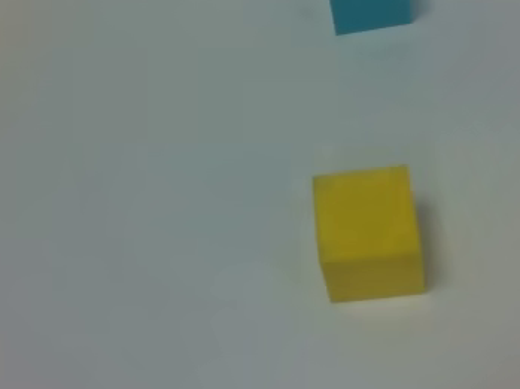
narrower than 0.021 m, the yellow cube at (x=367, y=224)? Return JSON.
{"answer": false}
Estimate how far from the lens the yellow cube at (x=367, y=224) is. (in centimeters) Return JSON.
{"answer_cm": 34.6}
